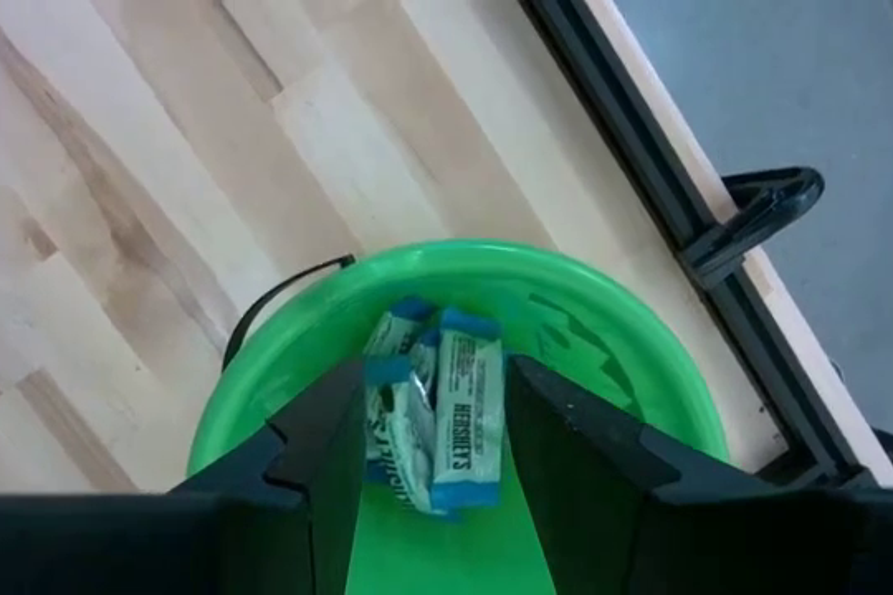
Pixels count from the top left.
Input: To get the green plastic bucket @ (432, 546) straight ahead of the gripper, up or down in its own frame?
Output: down
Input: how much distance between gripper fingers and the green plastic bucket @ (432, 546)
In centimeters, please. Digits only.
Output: 17.5
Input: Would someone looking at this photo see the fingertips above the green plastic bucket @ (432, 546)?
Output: yes
